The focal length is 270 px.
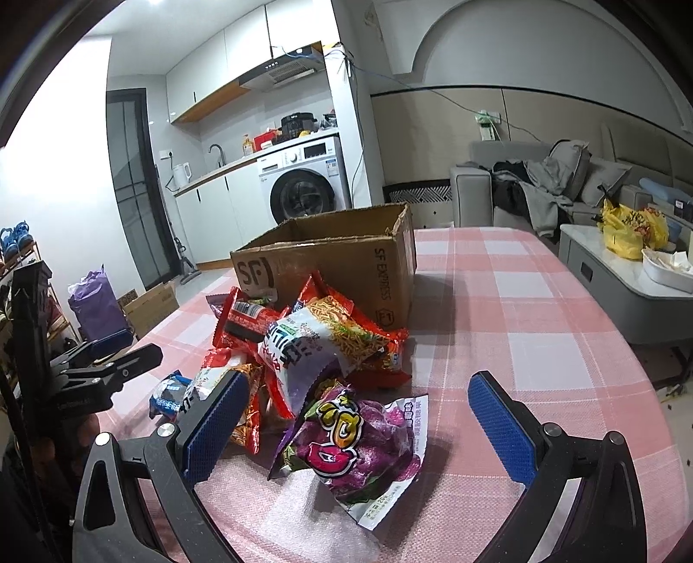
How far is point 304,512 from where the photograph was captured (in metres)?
0.146

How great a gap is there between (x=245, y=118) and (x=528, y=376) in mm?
3327

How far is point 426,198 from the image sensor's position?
2367 mm

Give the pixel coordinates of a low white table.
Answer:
(624, 269)

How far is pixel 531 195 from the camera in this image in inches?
49.66

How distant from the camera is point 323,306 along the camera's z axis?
235mm

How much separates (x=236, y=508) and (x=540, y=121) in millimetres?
3003

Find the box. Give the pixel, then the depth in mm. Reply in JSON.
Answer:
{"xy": [338, 264], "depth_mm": 298}

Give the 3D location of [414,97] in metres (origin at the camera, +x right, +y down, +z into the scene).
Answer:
(0.519, -1.850, 1.886)

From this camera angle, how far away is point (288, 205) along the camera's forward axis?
2.073 m

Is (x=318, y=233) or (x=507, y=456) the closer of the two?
(x=507, y=456)

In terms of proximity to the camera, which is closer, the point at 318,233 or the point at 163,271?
the point at 318,233

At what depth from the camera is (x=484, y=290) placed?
0.378m

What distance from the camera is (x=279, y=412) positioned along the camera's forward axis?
21.1 cm

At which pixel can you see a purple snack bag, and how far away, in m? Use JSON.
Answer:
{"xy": [360, 442], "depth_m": 0.145}

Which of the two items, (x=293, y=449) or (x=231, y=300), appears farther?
(x=231, y=300)

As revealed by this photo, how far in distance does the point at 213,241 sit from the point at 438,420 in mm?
3135

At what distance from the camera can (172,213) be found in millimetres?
2537

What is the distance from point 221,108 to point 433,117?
2468 mm

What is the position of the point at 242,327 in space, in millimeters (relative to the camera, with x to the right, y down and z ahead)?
(-131, 33, 281)
